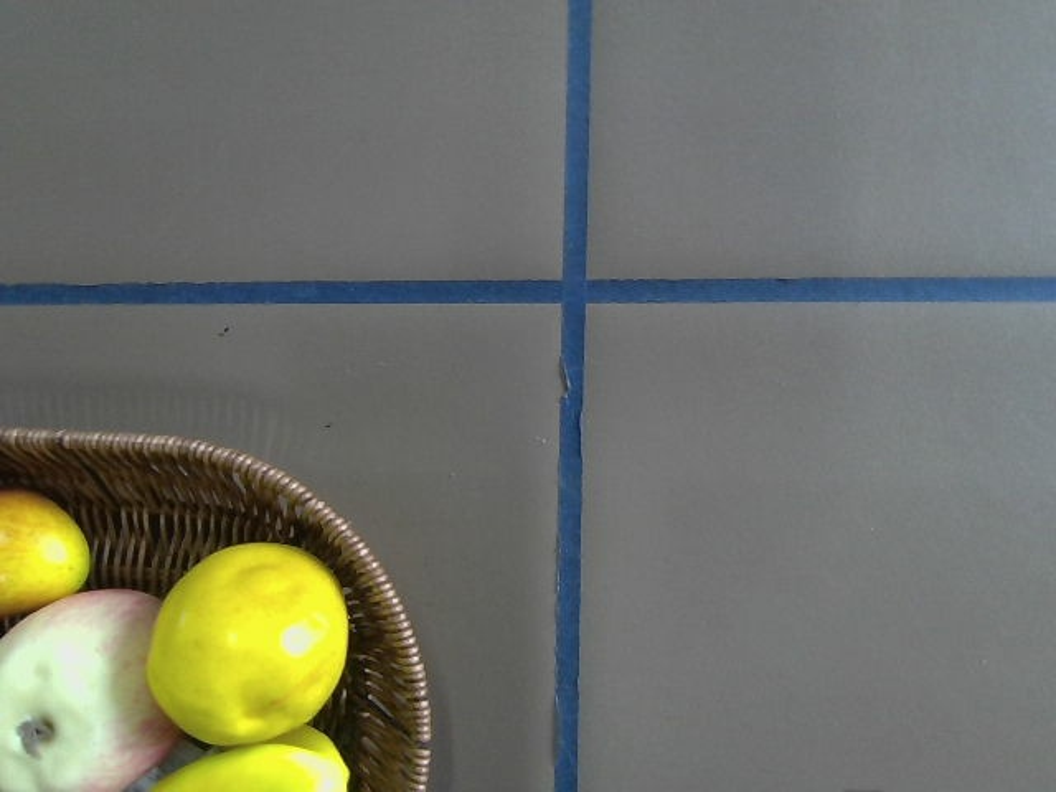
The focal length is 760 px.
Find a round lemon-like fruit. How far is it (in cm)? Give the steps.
Location: (248, 655)
Opposite edges: (247, 543), (247, 743)
Apparent size = 743 - 543 = 200 px
Physical size ≈ 7.2 cm
Distance from the camera = focal length × physical size / apparent size = 760 × 7.2 / 200 = 27.4 cm
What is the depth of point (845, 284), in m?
0.318
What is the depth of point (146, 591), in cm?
34.6
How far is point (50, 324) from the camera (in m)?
0.358
